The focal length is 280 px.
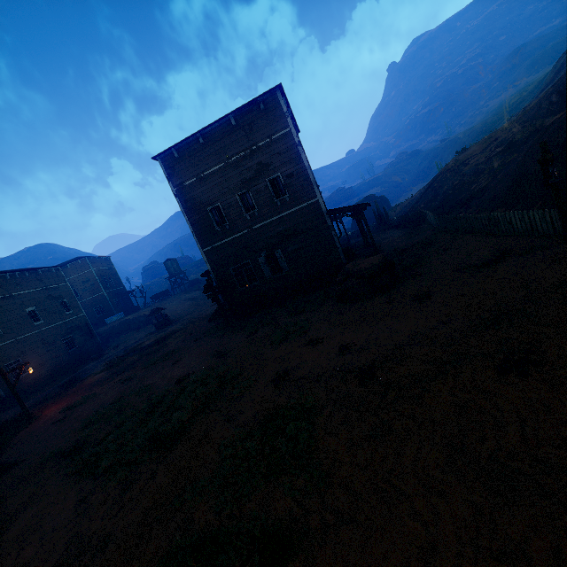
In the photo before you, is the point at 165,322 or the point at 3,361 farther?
the point at 165,322

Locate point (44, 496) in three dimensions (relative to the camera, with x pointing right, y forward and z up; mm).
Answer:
(-6395, 7594, -5707)

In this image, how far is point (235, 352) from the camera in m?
12.4

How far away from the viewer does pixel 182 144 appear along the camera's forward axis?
16547 mm

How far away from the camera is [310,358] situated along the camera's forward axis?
8.60 m

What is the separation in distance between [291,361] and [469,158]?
28.3m

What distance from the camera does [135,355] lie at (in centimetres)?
2180

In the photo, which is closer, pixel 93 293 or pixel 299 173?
pixel 299 173

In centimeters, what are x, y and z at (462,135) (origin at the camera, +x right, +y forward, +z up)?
(4282, 6800, 3559)

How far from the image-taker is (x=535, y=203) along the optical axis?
12.3 meters

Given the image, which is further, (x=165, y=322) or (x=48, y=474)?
(x=165, y=322)

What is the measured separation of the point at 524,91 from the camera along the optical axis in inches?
2313

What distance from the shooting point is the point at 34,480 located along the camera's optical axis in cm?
873

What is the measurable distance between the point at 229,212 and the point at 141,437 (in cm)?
1242

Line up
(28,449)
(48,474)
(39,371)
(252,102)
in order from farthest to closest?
(39,371)
(252,102)
(28,449)
(48,474)

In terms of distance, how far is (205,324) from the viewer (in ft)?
73.4

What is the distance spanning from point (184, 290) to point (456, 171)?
49.4m

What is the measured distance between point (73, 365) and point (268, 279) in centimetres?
2613

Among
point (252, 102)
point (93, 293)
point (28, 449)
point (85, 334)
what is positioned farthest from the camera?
point (93, 293)

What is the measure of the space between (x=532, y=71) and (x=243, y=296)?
9986cm

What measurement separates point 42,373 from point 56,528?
27017 mm

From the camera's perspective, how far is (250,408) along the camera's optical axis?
24.1ft

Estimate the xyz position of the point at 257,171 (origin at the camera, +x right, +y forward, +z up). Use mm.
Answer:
(-1491, 16172, 6393)
